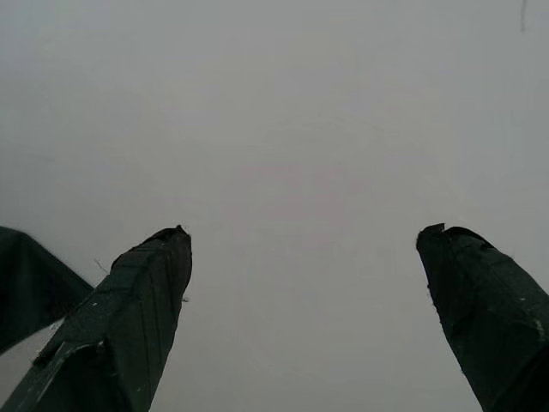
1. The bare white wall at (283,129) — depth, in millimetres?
345 mm
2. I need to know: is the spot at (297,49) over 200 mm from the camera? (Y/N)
Y
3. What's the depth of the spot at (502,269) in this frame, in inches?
2.9 in
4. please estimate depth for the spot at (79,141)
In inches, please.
14.0 in
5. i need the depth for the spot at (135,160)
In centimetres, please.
36.0 cm
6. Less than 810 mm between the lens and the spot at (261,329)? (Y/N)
Y
